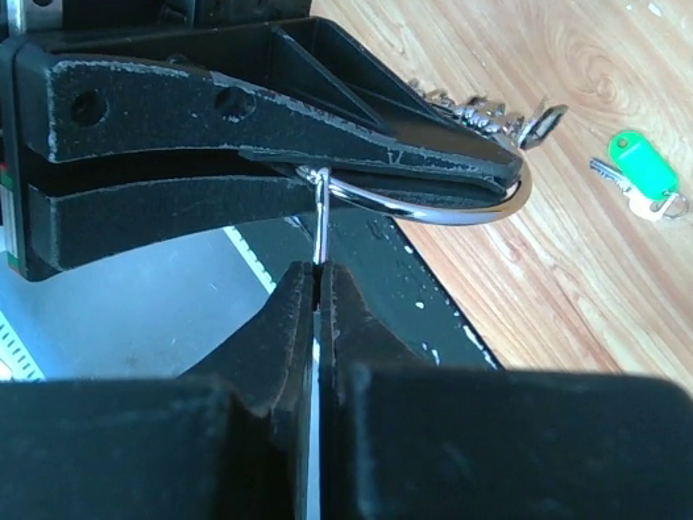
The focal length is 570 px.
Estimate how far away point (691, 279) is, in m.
0.350
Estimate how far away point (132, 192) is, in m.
0.130
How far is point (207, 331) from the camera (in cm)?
52.5
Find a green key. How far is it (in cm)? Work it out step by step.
Position in the image: (640, 163)
Edges: (616, 134), (668, 195)
Apparent size = √((668 - 616)² + (195 - 134)²) = 80 px
Real size ≈ 4.8 cm
Depth = focal length · real size / apparent size = 570 · 4.8 / 80 = 34.2 cm
